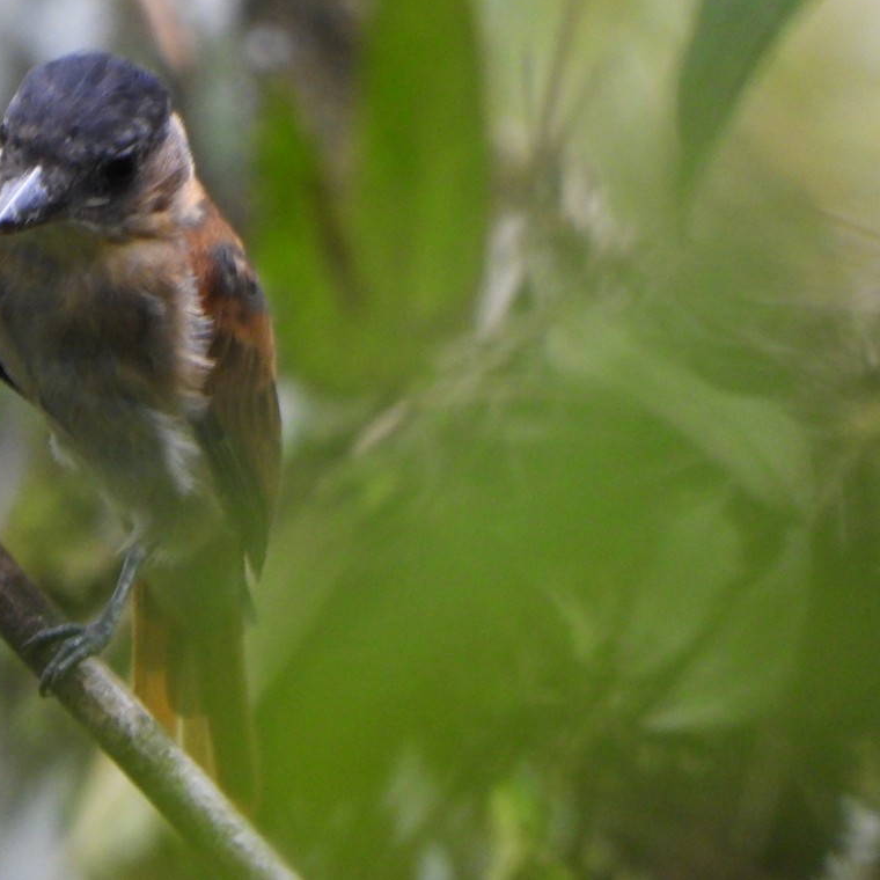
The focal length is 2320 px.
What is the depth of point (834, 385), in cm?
35.1
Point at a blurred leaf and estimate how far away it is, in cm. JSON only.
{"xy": [396, 166], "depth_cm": 44.4}
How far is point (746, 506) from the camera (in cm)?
32.0
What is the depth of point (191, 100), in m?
0.574
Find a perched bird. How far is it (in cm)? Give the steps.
Pixel: (137, 374)
Opposite edges: (65, 58), (242, 803)
Size in pixels = √((242 - 65)² + (803 - 58)²) = 766 px
True size ≈ 15.1 cm
Depth = focal length · true size / size in pixels = 2320 · 15.1 / 766 = 45.7 cm
